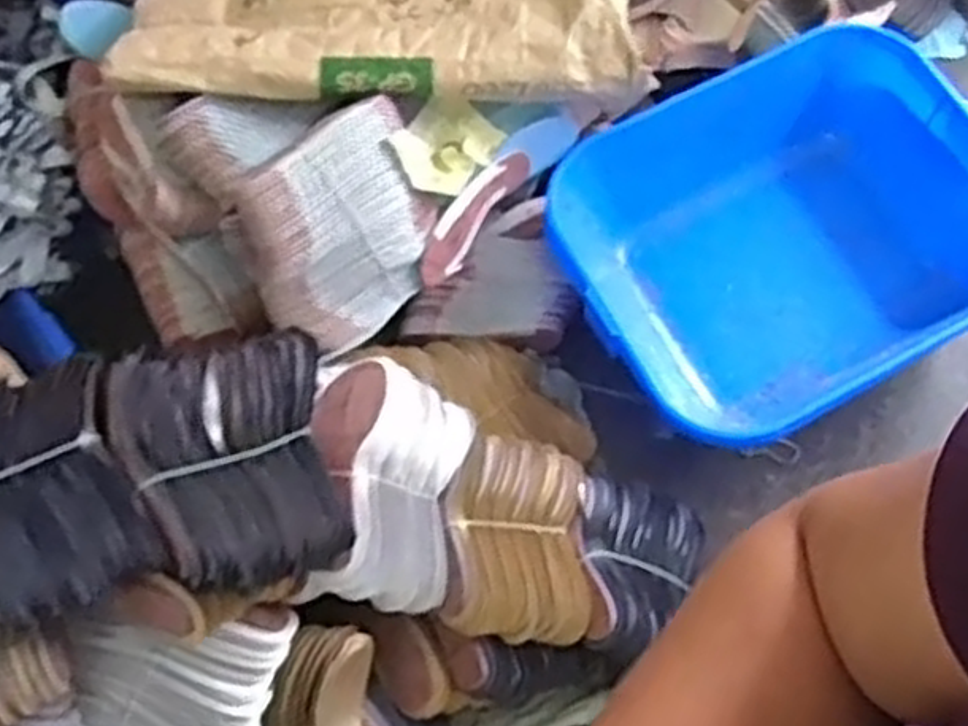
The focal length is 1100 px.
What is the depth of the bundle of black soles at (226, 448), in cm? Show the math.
Endpoints: (198, 346), (248, 594)
Real size ≈ 24.9 cm
Size in pixels = √((248 - 198)² + (594 - 346)²) = 253 px
Depth = focal length · real size / size in pixels = 1100 · 24.9 / 253 = 108.3 cm
